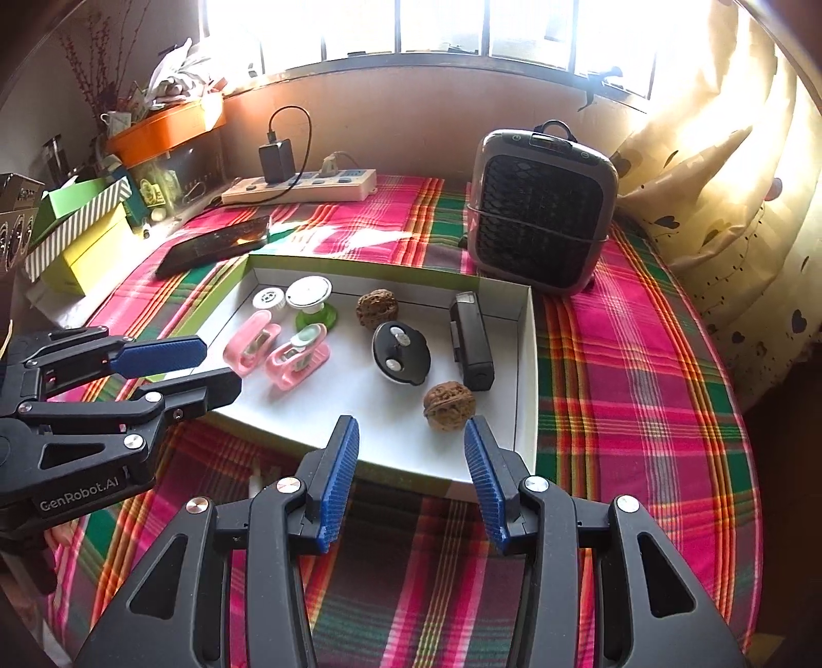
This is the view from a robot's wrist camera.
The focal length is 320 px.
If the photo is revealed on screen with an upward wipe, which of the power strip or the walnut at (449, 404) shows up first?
The walnut
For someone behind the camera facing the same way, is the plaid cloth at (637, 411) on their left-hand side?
No
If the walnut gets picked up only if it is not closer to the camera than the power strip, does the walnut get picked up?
No
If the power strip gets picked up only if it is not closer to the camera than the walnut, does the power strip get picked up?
Yes
